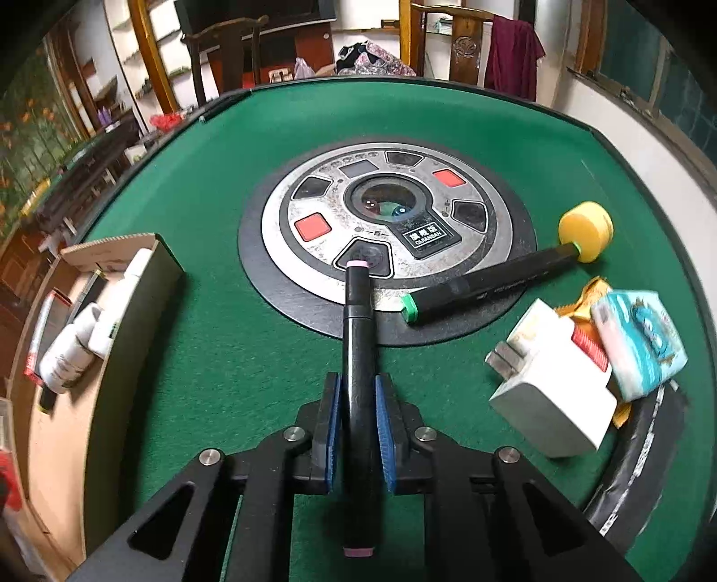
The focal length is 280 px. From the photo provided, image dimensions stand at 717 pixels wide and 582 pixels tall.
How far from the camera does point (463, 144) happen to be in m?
0.24

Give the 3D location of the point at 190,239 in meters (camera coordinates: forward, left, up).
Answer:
(0.192, 0.134, 0.057)

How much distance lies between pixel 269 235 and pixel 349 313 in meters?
0.09

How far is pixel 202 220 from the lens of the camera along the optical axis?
0.664ft

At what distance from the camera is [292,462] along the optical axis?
0.233 ft

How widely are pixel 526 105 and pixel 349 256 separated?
51.7 cm

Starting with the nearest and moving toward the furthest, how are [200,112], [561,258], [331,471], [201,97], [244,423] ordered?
[331,471]
[244,423]
[561,258]
[200,112]
[201,97]

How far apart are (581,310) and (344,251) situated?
0.14 m

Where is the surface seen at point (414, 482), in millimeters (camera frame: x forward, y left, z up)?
(65, -17, -49)

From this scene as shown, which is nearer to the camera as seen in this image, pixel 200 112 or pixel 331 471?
pixel 331 471

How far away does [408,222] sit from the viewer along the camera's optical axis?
0.18 metres

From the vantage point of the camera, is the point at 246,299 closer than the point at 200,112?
Yes

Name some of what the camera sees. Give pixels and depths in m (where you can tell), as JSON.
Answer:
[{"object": "green table", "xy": [215, 314], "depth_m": 0.155}, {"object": "teal packet", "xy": [641, 345]}, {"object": "white charger", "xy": [554, 390], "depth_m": 0.078}, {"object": "yellow cap", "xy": [586, 229]}, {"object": "black pack", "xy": [645, 452]}]

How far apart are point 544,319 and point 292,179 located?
0.21 meters

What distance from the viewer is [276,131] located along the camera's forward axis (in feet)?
0.92

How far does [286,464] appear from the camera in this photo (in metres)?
0.07

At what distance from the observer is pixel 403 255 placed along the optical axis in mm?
164

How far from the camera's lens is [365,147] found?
9.29 inches
